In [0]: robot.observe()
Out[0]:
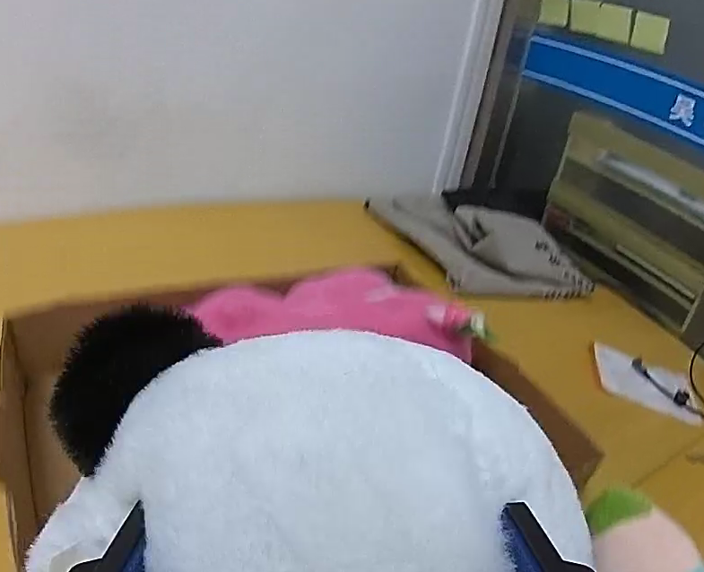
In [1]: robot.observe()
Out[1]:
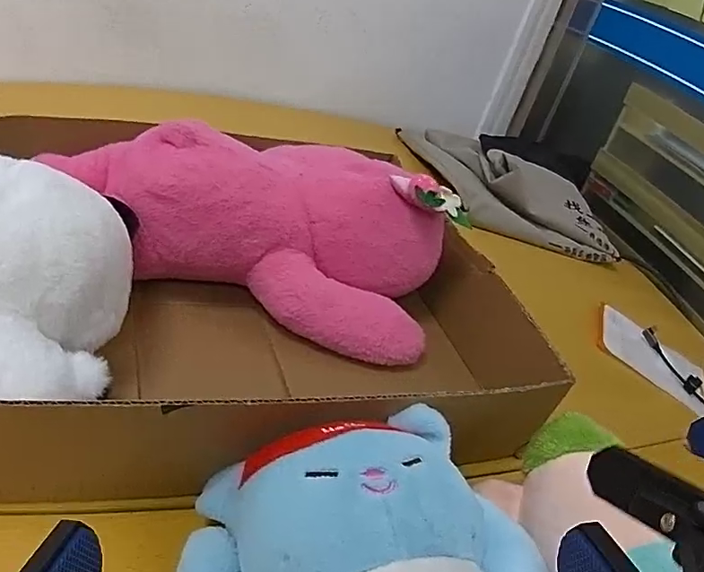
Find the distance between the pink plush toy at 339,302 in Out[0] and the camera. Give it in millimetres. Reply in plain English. The pink plush toy at 339,302 in Out[0] is at a depth of 532 mm.
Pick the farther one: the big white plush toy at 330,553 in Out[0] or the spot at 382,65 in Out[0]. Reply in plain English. For the big white plush toy at 330,553 in Out[0] versus the spot at 382,65 in Out[0], the deeper object is the spot at 382,65 in Out[0].
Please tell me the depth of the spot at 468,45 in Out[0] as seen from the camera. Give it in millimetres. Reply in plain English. Seen from the camera, the spot at 468,45 in Out[0] lies at a depth of 1120 mm.
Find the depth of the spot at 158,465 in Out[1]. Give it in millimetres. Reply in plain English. Relative to the camera, the spot at 158,465 in Out[1] sits at a depth of 247 mm.
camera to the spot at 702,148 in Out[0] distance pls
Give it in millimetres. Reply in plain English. The image puts the spot at 702,148 in Out[0] at a depth of 842 mm.
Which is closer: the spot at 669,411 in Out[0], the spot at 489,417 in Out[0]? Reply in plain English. Of the spot at 669,411 in Out[0] and the spot at 489,417 in Out[0], the one in front from the camera's view is the spot at 489,417 in Out[0].
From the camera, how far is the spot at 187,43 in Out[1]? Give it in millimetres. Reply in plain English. The range from the camera to the spot at 187,43 in Out[1] is 855 mm.
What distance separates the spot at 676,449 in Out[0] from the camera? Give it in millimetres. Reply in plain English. Along the camera's viewing axis, the spot at 676,449 in Out[0] is 597 mm out.
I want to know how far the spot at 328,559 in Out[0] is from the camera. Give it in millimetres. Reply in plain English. In camera coordinates, the spot at 328,559 in Out[0] has a depth of 87 mm.
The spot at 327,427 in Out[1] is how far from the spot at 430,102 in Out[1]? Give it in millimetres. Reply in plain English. The actual distance between the spot at 430,102 in Out[1] and the spot at 327,427 in Out[1] is close to 967 mm.
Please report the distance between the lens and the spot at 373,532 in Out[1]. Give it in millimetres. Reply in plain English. The depth of the spot at 373,532 in Out[1] is 197 mm.
